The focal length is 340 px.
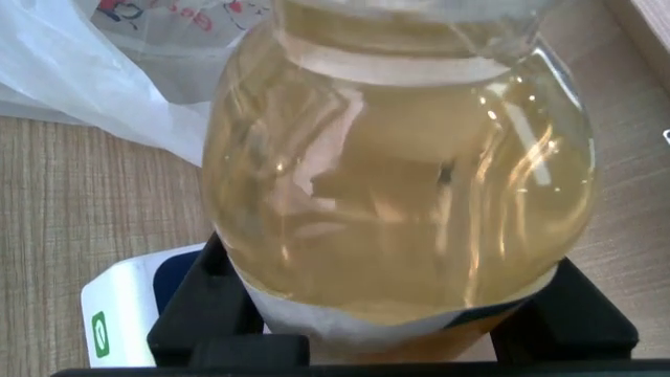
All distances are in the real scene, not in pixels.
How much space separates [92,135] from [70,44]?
7.9cm

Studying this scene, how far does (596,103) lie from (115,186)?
43.2cm

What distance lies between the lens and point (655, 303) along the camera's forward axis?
1.037ft

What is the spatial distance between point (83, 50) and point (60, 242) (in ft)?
0.304

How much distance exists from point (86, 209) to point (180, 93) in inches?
3.94

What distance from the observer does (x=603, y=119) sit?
0.346 meters

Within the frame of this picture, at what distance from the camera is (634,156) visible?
12.99 inches

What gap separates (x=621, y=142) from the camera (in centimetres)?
33.7

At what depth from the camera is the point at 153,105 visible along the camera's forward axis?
0.142 meters

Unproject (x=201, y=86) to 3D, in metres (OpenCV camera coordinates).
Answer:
(-0.097, -0.074, 0.254)

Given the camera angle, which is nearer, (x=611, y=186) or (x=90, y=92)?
(x=90, y=92)

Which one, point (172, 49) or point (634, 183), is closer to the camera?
point (172, 49)

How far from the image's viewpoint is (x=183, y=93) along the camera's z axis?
23.8cm

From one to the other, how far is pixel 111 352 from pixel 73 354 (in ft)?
0.164

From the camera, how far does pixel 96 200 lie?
0.181m

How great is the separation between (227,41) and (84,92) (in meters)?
0.171

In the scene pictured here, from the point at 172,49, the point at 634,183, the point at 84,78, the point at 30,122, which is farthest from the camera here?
the point at 634,183

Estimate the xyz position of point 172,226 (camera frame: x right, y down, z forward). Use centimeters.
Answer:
(-9.5, 2.4, 20.2)

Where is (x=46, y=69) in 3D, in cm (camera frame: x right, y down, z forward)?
(-11.6, -4.7, 13.9)

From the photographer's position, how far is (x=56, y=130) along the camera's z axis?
18.1cm

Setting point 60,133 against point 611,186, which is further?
point 611,186

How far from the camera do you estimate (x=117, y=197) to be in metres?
0.189

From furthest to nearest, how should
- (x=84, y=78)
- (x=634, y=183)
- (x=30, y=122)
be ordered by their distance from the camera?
(x=634, y=183)
(x=30, y=122)
(x=84, y=78)
